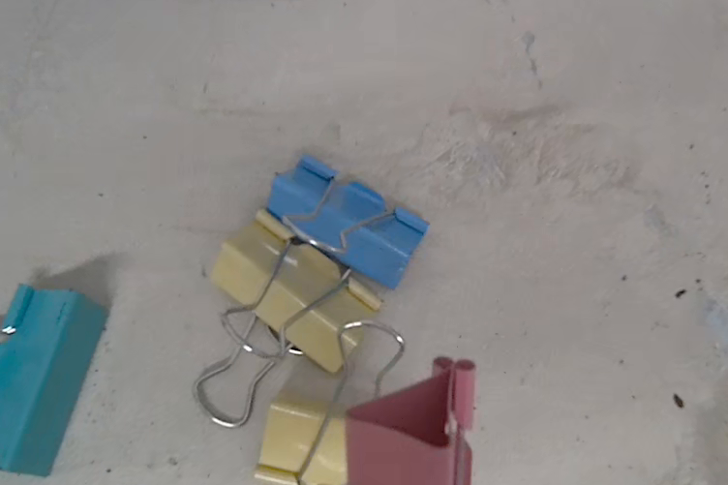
Work out how far the blue clip at (344, 219) is from the camera's viewpoint. In centimeters, please. Tell me briefly.
Answer: 22.2 centimeters, roughly.
What's the physical length of the blue clip at (344, 219)? In centimeters, please. Tell me briefly.
Answer: around 5.2 centimeters
